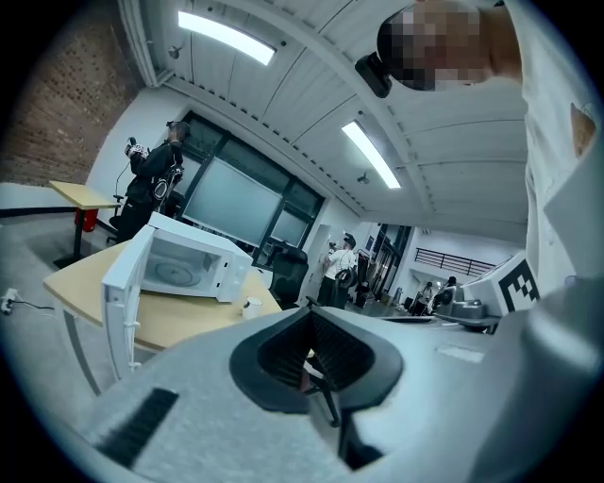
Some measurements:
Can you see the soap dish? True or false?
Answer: false
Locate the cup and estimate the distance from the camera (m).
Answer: (250, 305), 0.55 m
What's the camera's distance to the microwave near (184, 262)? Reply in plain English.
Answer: Maybe 0.60 m.
